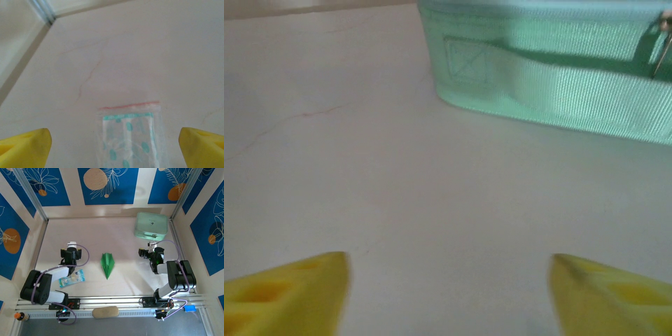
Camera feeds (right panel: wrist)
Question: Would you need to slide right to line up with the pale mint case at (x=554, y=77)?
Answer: Yes.

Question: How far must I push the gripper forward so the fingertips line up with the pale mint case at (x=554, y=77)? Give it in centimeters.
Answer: 10.9 centimeters.

